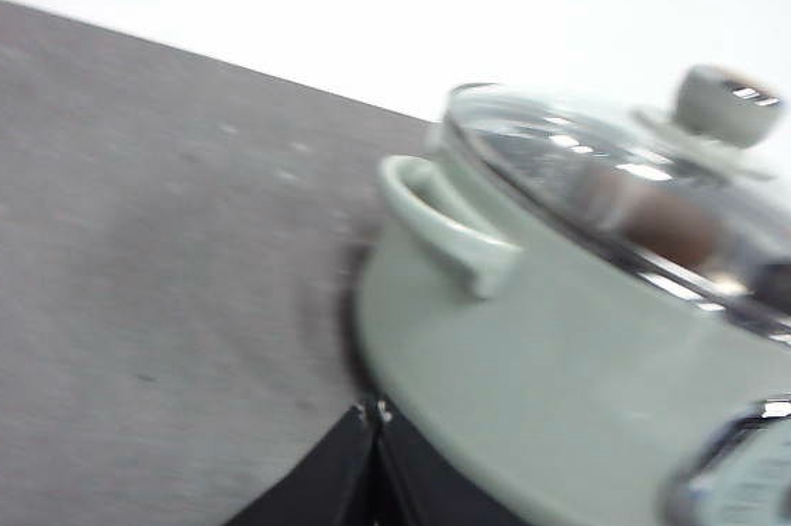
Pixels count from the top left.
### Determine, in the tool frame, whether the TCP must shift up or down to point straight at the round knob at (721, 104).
Up.

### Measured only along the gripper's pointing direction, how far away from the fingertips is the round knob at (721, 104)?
16.7 cm.

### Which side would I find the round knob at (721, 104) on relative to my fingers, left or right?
Right.

